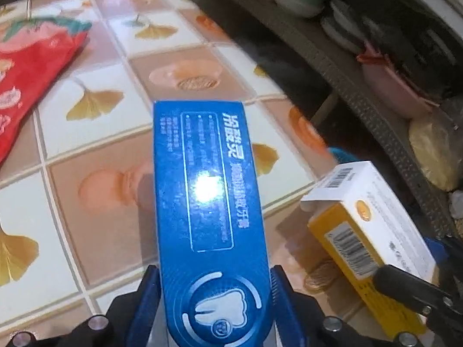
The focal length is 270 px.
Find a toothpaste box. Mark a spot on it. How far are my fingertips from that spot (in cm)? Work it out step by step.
Where the fingertips would meet: pixel (210, 278), depth ≈ 13.1 cm
Toothpaste box: pixel (214, 260), depth ≈ 10.7 cm
Forward = object depth − fingertip depth = 10.7 − 13.1 = -2.4 cm
Right of the fingertips ≈ 0.2 cm
Down from the fingertips ≈ -1.4 cm
Straight-line distance = √(forward² + right² + down²) = √((-2.4)² + 0.2² + (-1.4)²) = 2.8 cm
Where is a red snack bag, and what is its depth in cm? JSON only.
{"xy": [14, 72], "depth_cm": 18.6}
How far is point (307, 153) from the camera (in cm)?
22.2
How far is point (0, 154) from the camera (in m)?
0.151
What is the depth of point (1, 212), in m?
0.141
